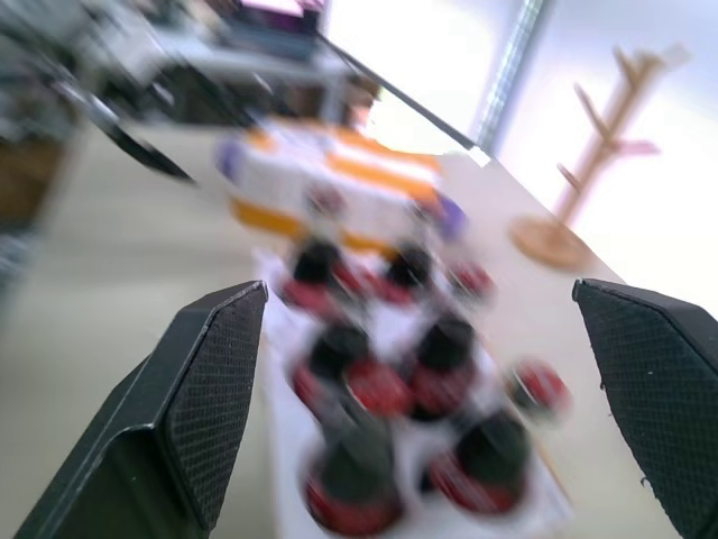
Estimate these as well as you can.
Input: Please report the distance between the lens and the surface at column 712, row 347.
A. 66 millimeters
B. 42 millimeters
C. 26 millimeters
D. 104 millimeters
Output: A.
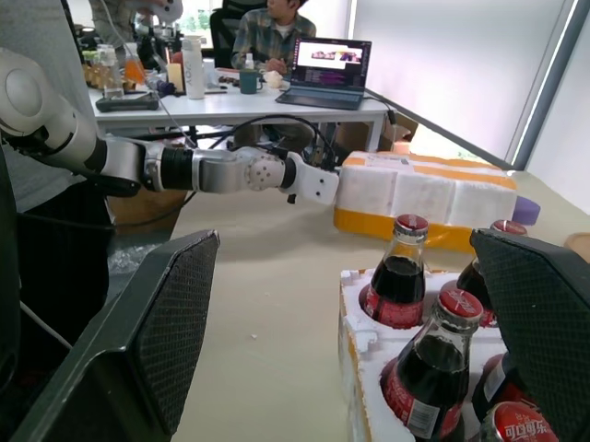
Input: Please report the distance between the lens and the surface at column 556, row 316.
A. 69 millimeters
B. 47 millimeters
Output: A.
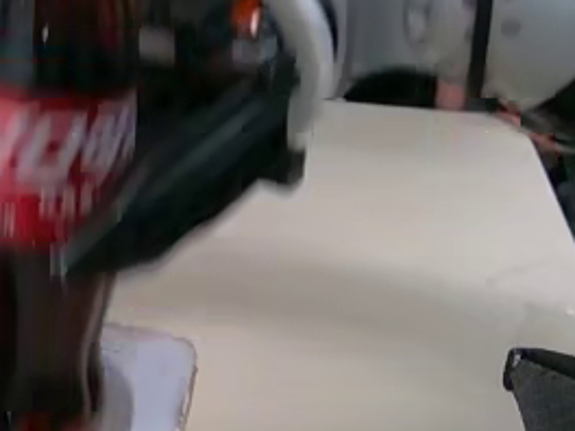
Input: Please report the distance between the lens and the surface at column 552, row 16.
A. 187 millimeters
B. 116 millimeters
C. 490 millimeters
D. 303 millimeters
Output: D.
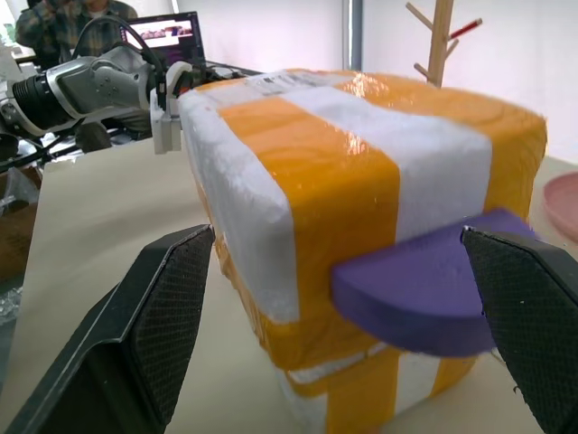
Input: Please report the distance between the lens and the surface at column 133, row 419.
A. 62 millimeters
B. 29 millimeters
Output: A.
